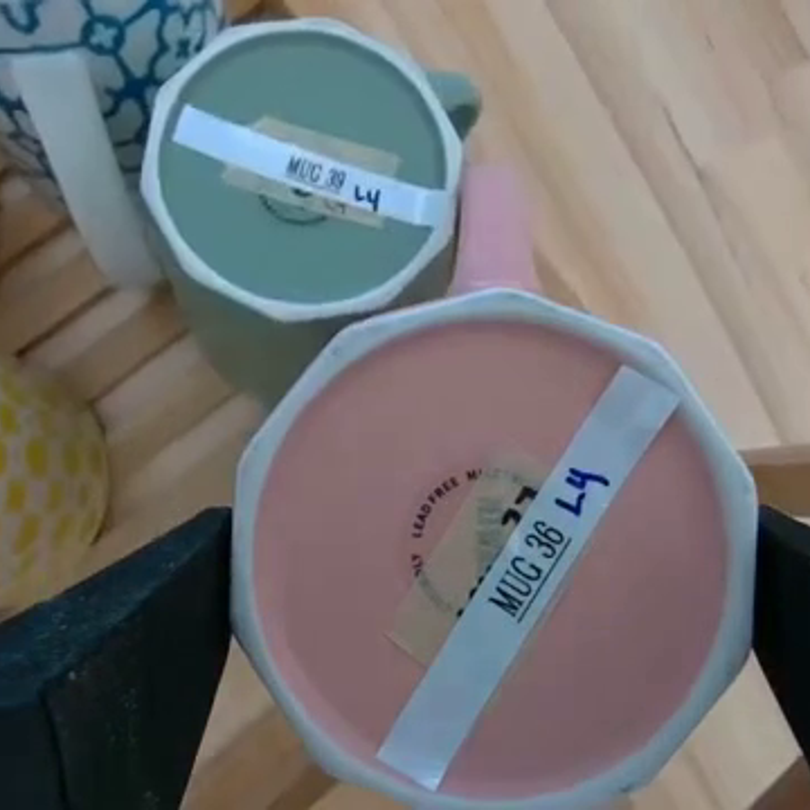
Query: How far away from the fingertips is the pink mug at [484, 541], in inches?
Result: Estimated at 0.4 in.
